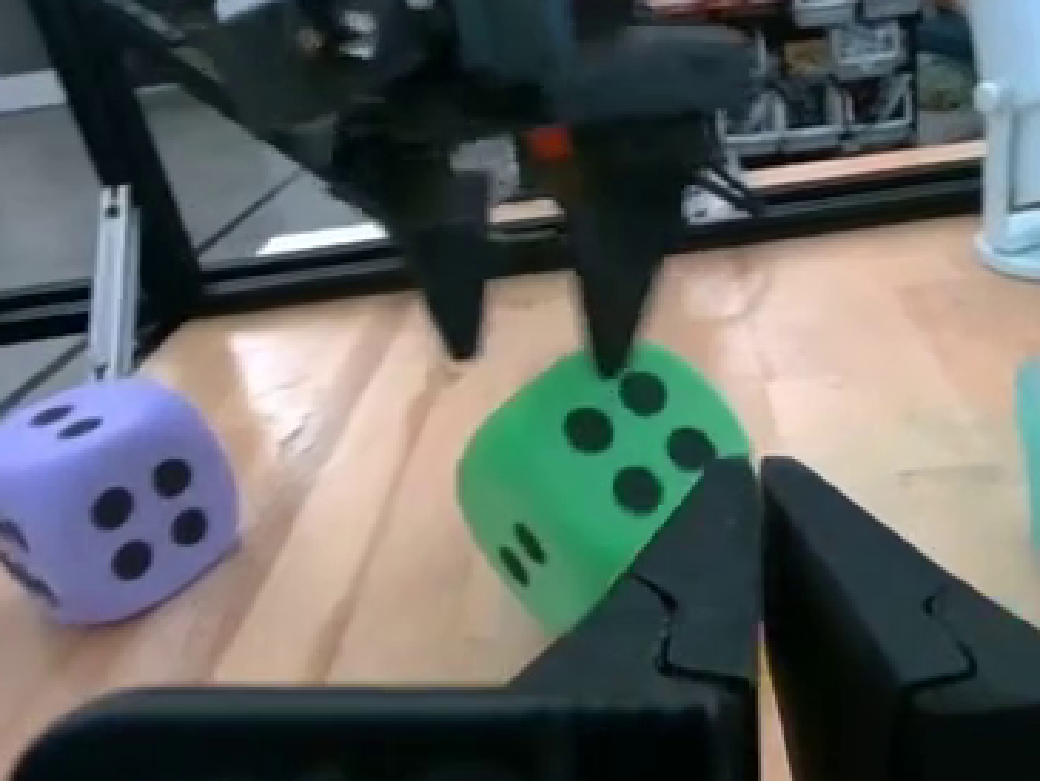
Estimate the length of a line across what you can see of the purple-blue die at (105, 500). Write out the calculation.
Real size ≈ 9.9 cm
Opposite edges: (54, 398), (156, 602)
Size in pixels = sqrt((156 - 54)^2 + (602 - 398)^2) = 228 px
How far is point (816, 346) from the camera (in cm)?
53.4
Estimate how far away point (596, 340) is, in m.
0.301
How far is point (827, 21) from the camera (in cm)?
212.3
